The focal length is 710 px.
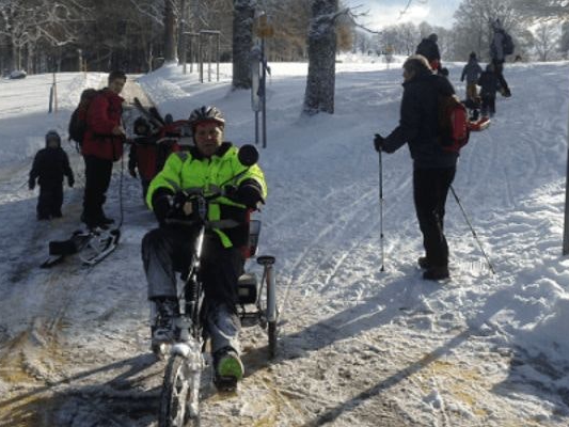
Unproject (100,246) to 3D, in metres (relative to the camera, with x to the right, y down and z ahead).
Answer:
(-2.04, 0.36, 7.87)

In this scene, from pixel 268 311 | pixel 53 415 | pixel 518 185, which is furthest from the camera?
pixel 518 185

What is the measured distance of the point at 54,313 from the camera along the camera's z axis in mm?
6088

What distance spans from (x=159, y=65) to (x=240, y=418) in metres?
52.0

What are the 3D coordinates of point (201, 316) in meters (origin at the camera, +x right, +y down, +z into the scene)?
(-0.53, 0.66, 4.54)

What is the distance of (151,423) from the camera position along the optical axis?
13.8ft

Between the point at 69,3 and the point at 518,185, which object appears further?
the point at 69,3

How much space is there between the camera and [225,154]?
4.88 meters

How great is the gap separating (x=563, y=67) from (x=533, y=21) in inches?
667

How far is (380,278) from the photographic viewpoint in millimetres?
7061

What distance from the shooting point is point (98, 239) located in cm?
798

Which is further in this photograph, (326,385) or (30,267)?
(30,267)

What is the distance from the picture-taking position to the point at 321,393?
15.3ft

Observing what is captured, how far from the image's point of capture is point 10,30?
44.7m

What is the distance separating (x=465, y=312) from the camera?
20.0 ft

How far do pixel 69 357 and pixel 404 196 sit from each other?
616 cm

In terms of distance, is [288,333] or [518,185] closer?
[288,333]

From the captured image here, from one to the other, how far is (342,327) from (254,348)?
0.86 metres

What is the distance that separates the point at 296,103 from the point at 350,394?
51.4 ft

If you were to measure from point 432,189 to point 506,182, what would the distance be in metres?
4.66

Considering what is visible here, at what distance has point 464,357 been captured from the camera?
5.26 metres

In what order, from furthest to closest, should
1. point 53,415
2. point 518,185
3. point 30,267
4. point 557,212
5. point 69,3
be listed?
point 69,3, point 518,185, point 557,212, point 30,267, point 53,415

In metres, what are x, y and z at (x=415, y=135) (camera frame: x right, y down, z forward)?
(1.21, -0.72, 6.55)
